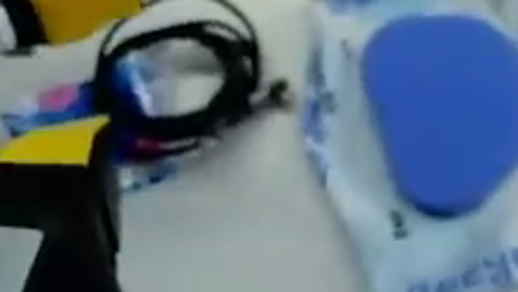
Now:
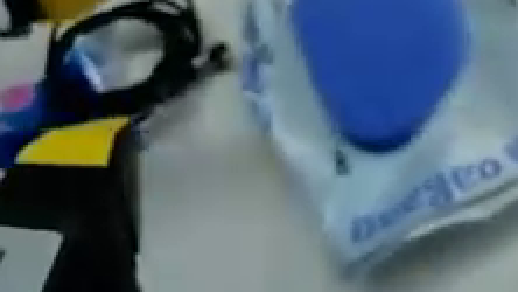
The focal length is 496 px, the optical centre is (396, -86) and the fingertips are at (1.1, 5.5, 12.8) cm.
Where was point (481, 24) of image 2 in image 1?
out of view
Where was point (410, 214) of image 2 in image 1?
[469, 289]
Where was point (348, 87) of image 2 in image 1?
[414, 149]
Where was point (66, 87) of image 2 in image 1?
[111, 100]
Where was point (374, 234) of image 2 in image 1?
out of view
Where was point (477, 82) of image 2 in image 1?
out of view
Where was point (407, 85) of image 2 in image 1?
[474, 154]
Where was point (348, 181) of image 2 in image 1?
[405, 245]
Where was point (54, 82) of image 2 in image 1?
[100, 92]
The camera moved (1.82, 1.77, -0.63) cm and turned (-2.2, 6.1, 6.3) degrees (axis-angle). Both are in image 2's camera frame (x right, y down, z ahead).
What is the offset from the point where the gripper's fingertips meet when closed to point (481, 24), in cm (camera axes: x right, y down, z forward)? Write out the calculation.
In image 1: out of view, so can't triangulate
Depth by eye ≈ 20.4 cm
Right of the camera = (x - centre x) * depth / focal length = (481 - 396) * 20.4 / 496 = 3.5 cm
Down from the camera = (y - centre y) * depth / focal length = (24 - (-86)) * 20.4 / 496 = 4.5 cm
From the fingertips = (right, down, depth) - fingertips = (3.5, 4.5, 20.4) - (1.1, 5.5, 12.8) = (2.4, -1.0, 7.6) cm
Is that point where the fingertips would close? no
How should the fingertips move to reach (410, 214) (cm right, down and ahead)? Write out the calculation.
In image 1: (469, 289)
Lens distortion: too large to triangulate
Depth by eye ≈ 13.9 cm
Right of the camera ≈ 0.5 cm
Down from the camera ≈ 9.7 cm
From the fingertips = (right, down, depth) - fingertips = (0.5, 9.7, 13.9) - (1.1, 5.5, 12.8) = (-0.6, 4.2, 1.1) cm
Is that point where the fingertips would close? no
